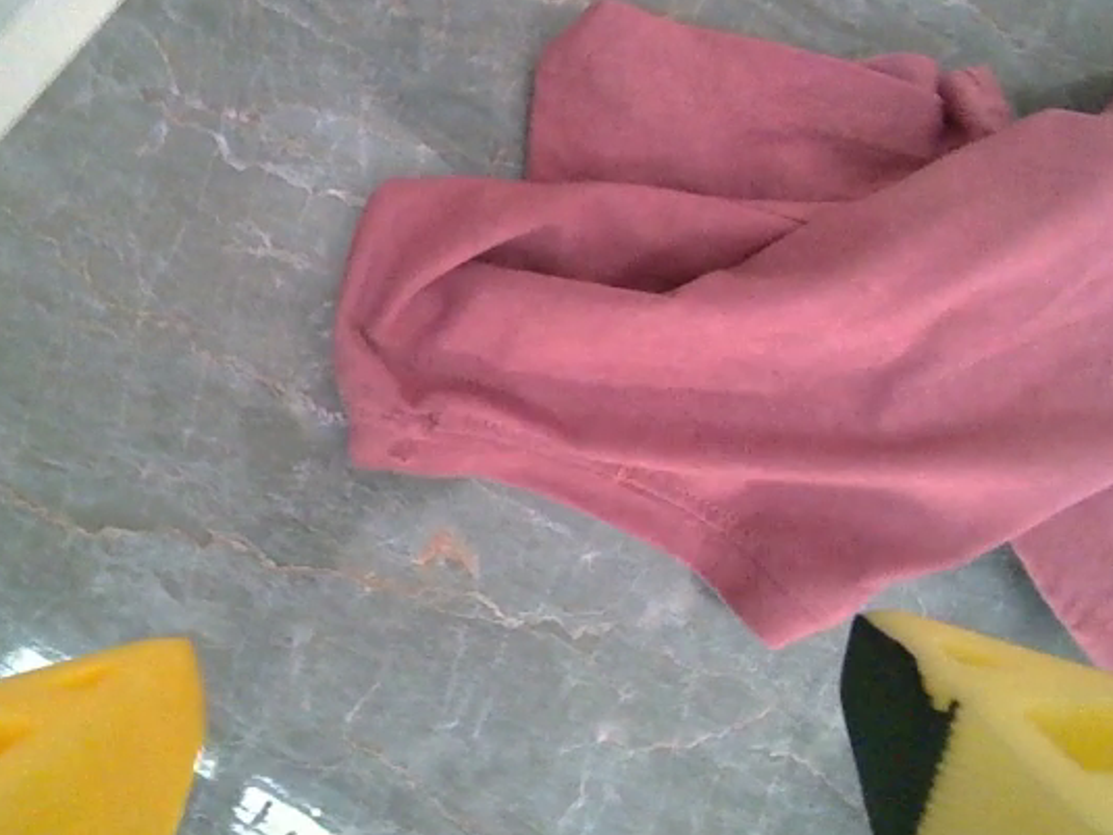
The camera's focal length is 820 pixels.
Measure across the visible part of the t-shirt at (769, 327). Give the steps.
Actual size: about 18.3 cm
Edge pixels: (752, 627), (786, 47)
Apparent size = sqrt((786 - 752)^2 + (627 - 47)^2) = 581 px
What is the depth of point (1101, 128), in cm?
22.2
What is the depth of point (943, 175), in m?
0.221
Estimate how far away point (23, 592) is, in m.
0.228
